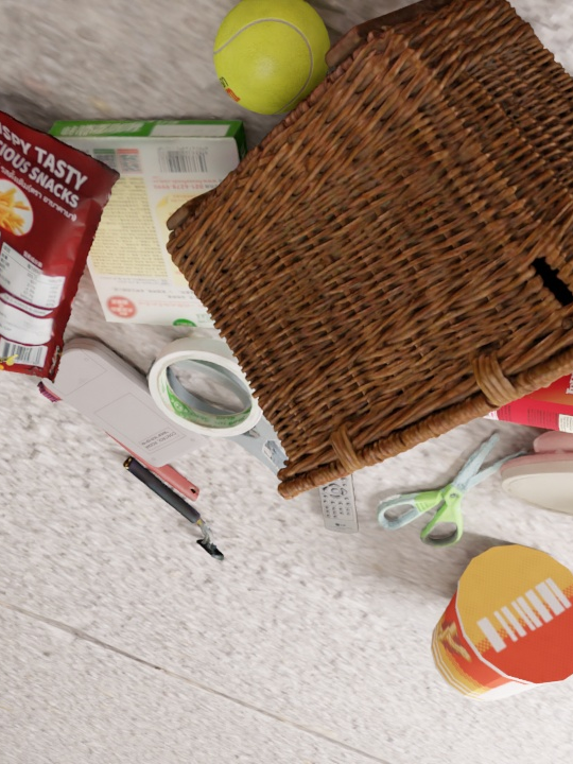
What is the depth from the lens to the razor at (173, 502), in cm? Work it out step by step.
Edges: (129, 457), (223, 556)
Real size across the line of sight: about 13.3 cm
Apparent size = sqrt((223 - 129)^2 + (556 - 457)^2) = 137 px
Focal length: about 970 px
Depth = focal length * real size / apparent size = 970 * 13.3 / 137 = 94.2 cm
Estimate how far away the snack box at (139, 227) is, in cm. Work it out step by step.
Edges: (150, 119), (150, 325)
Real size across the line of sight: about 14.4 cm
Apparent size = 325 - 119 = 206 px
Depth = focal length * real size / apparent size = 970 * 14.4 / 206 = 67.8 cm
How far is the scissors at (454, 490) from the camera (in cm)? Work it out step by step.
Edges: (391, 529), (521, 452)
Real size across the line of sight: about 13.0 cm
Apparent size = sqrt((521 - 391)^2 + (529 - 452)^2) = 151 px
Depth = focal length * real size / apparent size = 970 * 13.0 / 151 = 83.5 cm
